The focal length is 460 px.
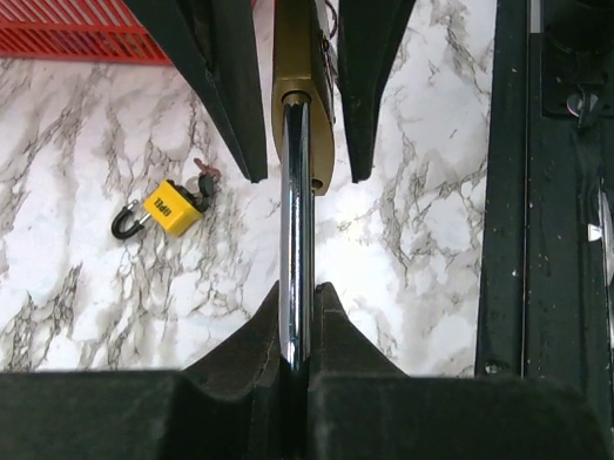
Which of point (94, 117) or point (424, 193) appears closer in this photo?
point (424, 193)

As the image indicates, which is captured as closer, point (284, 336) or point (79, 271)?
point (284, 336)

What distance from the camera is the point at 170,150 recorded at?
0.50m

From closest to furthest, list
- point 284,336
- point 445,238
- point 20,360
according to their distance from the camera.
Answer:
point 284,336 < point 445,238 < point 20,360

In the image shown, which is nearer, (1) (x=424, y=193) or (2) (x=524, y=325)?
(2) (x=524, y=325)

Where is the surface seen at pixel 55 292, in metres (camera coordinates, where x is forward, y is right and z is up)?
(0.451, -0.242, -0.061)

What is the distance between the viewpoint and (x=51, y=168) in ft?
1.70

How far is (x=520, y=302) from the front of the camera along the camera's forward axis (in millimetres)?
373

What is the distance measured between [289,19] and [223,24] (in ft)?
0.08

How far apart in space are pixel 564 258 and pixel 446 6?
12.45 inches

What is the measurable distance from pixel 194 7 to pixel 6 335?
0.44 meters

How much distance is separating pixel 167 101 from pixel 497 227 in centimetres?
38.0

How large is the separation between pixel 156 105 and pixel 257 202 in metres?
0.18

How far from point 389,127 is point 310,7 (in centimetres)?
35.9

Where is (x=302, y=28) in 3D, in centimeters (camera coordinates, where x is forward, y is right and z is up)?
(11.2, -0.1, 4.9)

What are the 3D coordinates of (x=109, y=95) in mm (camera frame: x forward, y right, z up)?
(550, -232, 158)

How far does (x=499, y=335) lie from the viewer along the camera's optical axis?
0.36 m

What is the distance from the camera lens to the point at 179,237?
1.481 ft

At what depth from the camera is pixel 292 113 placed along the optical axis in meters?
0.11

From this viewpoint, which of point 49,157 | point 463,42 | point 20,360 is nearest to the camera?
point 20,360

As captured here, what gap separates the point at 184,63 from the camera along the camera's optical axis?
0.12 m

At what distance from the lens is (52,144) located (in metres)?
0.53

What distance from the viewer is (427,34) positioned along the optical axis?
0.50 metres
